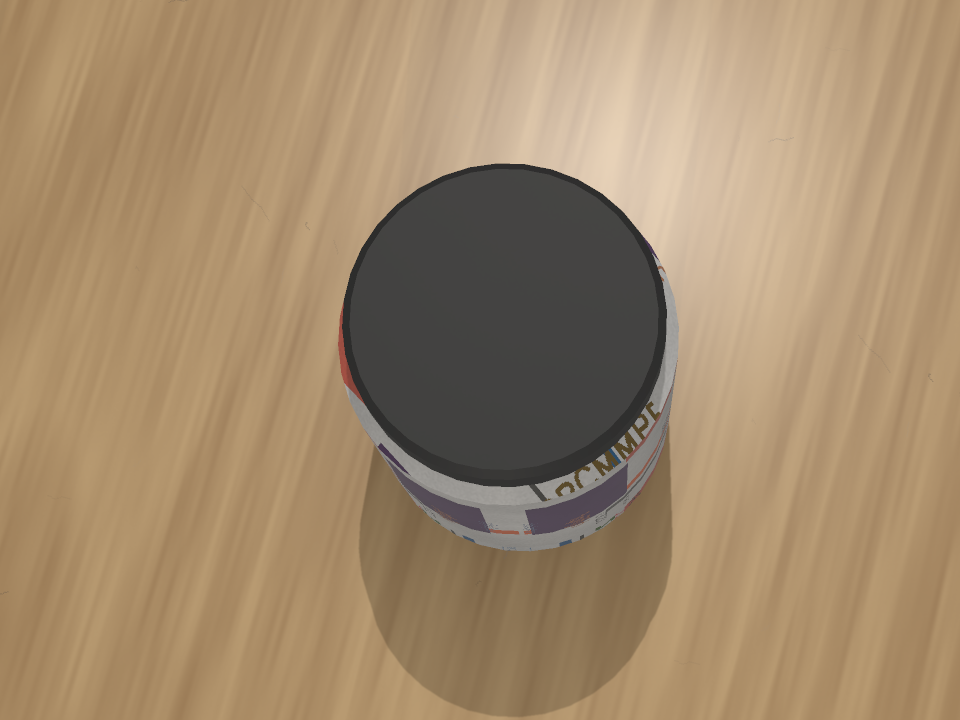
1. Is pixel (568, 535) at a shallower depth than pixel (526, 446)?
No.
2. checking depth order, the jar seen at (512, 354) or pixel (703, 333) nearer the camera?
The jar seen at (512, 354) is closest.
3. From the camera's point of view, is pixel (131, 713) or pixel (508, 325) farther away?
Farther: pixel (131, 713)
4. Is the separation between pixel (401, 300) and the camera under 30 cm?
No.
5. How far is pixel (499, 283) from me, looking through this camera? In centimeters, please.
Maybe 48.1 cm.
